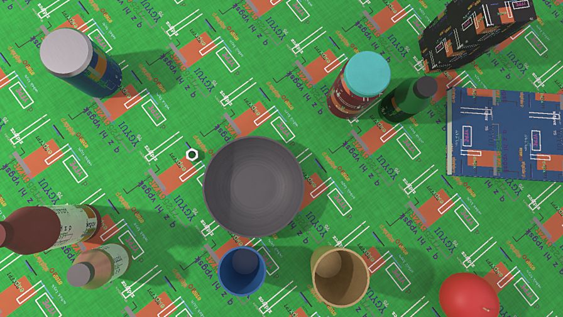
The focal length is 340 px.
Question: distance from the spot at (197, 289) to the jar at pixel (358, 84), in centimetres?
Answer: 40.8 cm

Question: How far from the camera would you say the cup at pixel (338, 275) is, in centimetres?
Answer: 55.8 cm

Question: From this vantage point, how far off is the jar at pixel (358, 84), in centimetres?
Answer: 46.4 cm

Question: Need the farther of the bottle at pixel (99, 266) and the spot at (276, 24) from the camera.
Answer: the spot at (276, 24)

Question: How far is the spot at (197, 289) from where the picture was taken, in centimetres?
Answer: 55.9 cm

